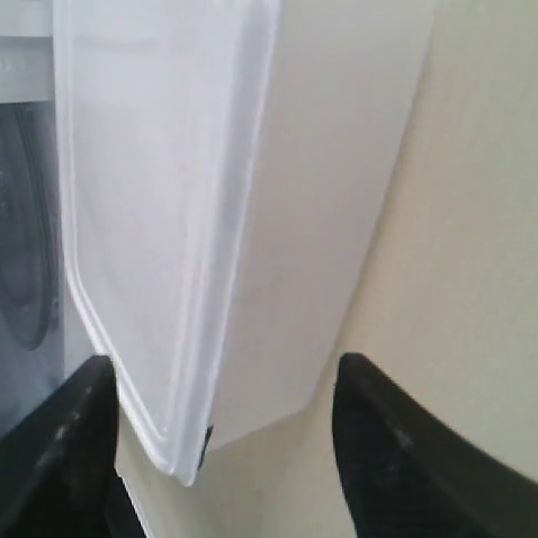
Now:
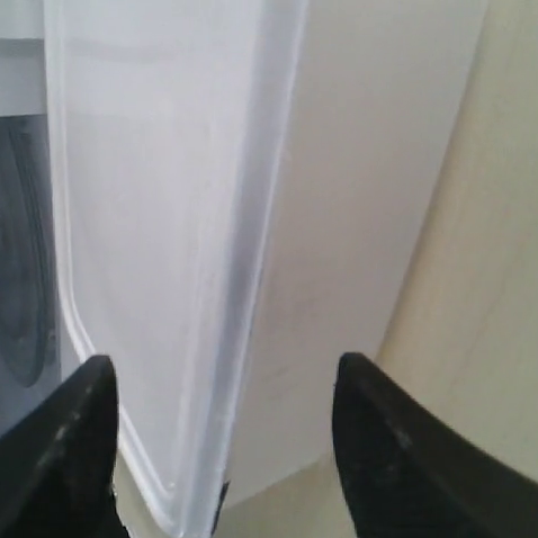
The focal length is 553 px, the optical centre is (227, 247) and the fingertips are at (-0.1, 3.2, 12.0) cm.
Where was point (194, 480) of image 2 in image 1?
[183, 424]
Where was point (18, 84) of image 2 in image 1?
[26, 74]
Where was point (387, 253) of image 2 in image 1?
[350, 237]
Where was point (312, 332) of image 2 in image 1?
[284, 303]
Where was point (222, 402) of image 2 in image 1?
[207, 360]
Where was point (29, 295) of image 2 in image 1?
[34, 265]
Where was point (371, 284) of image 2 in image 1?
[336, 263]
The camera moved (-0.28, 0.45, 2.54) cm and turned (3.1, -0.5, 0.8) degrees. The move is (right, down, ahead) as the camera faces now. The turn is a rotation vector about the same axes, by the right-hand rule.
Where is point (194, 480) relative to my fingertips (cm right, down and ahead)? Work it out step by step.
Match in image 1: (183, 424)
Lens distortion: small, but the shift is too small to rely on once the turn is undone
Depth ≈ 14.7 cm
Right of the camera = (x - centre x) · depth / focal length = (194 - 227) · 14.7 / 553 = -0.9 cm
Down from the camera = (y - centre y) · depth / focal length = (480 - 247) · 14.7 / 553 = 6.2 cm
From the fingertips = (right, down, depth) - fingertips = (-0.9, 6.2, 14.7) - (-0.1, 3.2, 12.0) = (-0.8, 3.0, 2.7) cm
Would the fingertips close on that exact spot? no
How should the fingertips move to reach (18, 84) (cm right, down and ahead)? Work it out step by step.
Match in image 1: (26, 74)
Lens distortion: small
Without the rotation = (26, 74) rotated by (-3.1, 0.5, -0.8) degrees = (32, 110)
Disparity in y = 110 - 84 = 26 px
Pixels from centre = 110 - 247 = -137 px
Depth = (focal length · move down - pixels from centre · move ahead) / disparity = (553 · 0.45 - (-137) · 2.54) / 26 = (248.85 - (-347.98)) / 26 = 596.83 / 26 = 23.0 cm
Right of the camera = (x - centre x) · depth / focal length = (18 - 227) · 23.0 / 553 = -8.7 cm
Down from the camera = (y - centre y) · depth / focal length = (84 - 247) · 23.0 / 553 = -6.8 cm
From the fingertips = (right, down, depth) - fingertips = (-8.7, -6.8, 23.0) - (-0.1, 3.2, 12.0) = (-8.6, -10.0, 11.0) cm
Would the fingertips close on that exact spot? no
